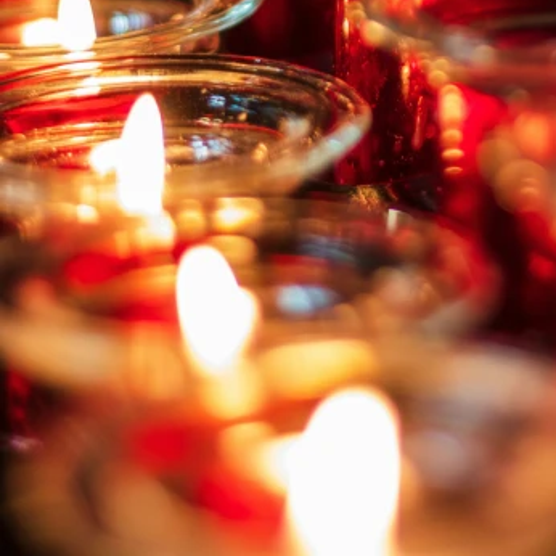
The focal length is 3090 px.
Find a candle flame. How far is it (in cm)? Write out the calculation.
Position in the image: (212, 310)
Opposite edges: (201, 246), (225, 372)
Size in the image = √((225 − 201)² + (372 − 246)²) = 128 px
Physical size ≈ 1.7 cm
Distance = focal length × physical size / size in the image = 3090 × 1.7 / 128 = 41.0 cm
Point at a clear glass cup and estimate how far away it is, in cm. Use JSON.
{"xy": [548, 44], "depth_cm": 46.4}
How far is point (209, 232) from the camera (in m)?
0.41
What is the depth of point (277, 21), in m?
0.60
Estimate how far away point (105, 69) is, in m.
0.49
